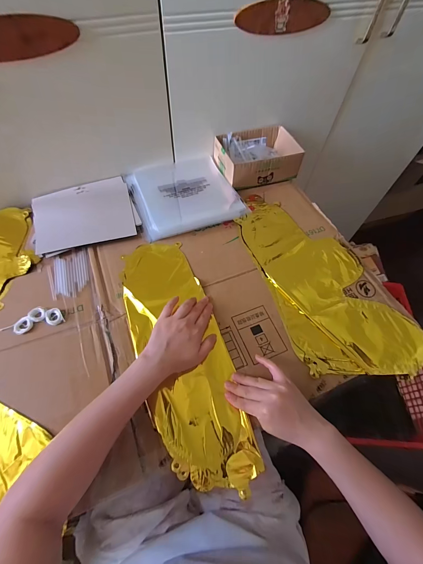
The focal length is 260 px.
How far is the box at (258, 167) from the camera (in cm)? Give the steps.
Edges: (215, 165), (303, 150)
Real size ≈ 21.8 cm
Size in the image = √((303 − 215)² + (165 − 150)²) = 89 px
Depth = focal length × real size / size in the image = 260 × 21.8 / 89 = 63.7 cm
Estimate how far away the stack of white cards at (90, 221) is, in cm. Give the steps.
Edges: (33, 226), (132, 205)
Real size ≈ 21.9 cm
Size in the image = √((132 − 33)² + (226 − 205)²) = 101 px
Depth = focal length × real size / size in the image = 260 × 21.9 / 101 = 56.4 cm
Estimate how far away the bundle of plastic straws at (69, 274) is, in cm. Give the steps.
Edges: (71, 251), (71, 297)
Real size ≈ 8.9 cm
Size in the image = 297 − 251 = 46 px
Depth = focal length × real size / size in the image = 260 × 8.9 / 46 = 50.3 cm
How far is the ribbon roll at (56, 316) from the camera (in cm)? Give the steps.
Edges: (45, 319), (65, 319)
Real size ≈ 3.5 cm
Size in the image = 65 − 45 = 20 px
Depth = focal length × real size / size in the image = 260 × 3.5 / 20 = 45.5 cm
